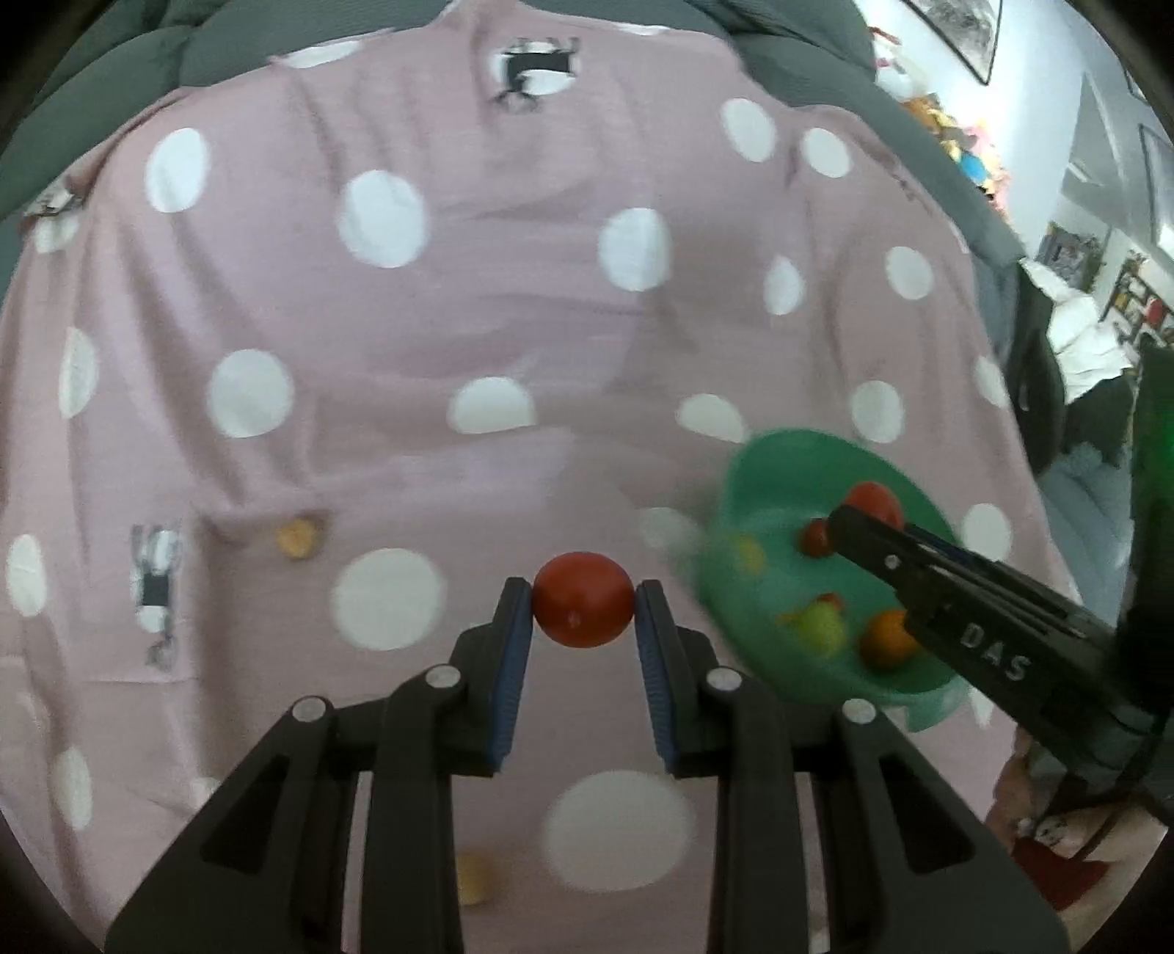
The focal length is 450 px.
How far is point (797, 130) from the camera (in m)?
0.350
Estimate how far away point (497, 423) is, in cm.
35.6
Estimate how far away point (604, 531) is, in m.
0.281
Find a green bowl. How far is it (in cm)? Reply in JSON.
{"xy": [789, 478], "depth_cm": 31.3}
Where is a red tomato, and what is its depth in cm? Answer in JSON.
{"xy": [585, 597], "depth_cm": 11.6}
